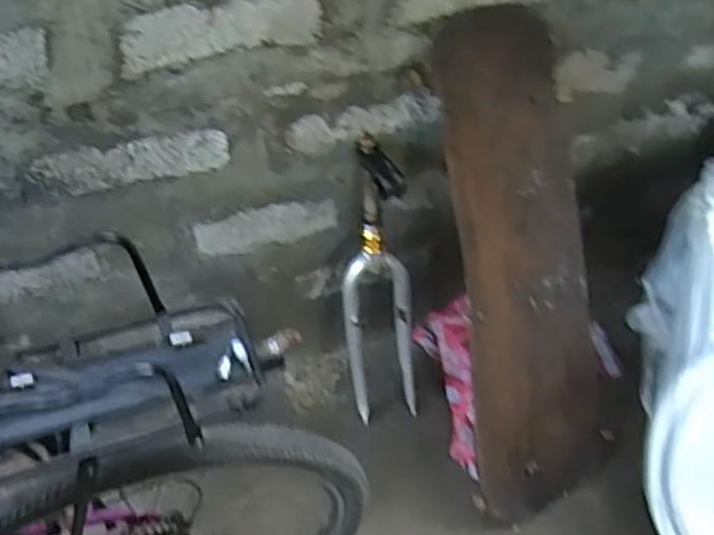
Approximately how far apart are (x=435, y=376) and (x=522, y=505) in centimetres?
34.5

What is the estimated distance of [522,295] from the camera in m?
1.243

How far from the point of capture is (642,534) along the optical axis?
134.2 cm

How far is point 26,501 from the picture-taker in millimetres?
737

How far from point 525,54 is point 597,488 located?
848 mm

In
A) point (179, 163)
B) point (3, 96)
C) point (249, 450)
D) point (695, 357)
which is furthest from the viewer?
point (695, 357)

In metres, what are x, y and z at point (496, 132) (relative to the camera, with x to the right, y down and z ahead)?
(0.229, -0.223, 1.147)

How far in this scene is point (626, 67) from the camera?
1.328 meters

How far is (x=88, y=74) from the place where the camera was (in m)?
0.948

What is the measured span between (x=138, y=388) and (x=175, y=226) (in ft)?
1.963

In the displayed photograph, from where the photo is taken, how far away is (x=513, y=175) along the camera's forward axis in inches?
46.26

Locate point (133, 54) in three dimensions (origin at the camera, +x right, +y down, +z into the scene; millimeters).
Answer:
(-308, -294, 948)

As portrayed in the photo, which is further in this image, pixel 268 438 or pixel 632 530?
pixel 632 530

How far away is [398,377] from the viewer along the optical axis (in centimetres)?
152.1

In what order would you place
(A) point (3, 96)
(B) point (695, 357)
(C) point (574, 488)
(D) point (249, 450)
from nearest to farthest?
(D) point (249, 450) < (A) point (3, 96) < (B) point (695, 357) < (C) point (574, 488)

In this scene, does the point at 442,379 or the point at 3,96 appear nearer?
the point at 3,96

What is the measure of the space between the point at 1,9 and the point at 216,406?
0.569 m

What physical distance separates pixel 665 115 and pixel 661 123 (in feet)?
0.158

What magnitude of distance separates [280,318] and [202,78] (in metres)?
0.616

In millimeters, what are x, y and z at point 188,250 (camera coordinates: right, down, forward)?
(-303, -31, 1243)

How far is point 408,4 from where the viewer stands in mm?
1052

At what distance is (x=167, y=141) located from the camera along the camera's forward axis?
107.6 cm

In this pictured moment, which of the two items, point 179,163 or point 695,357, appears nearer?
point 179,163
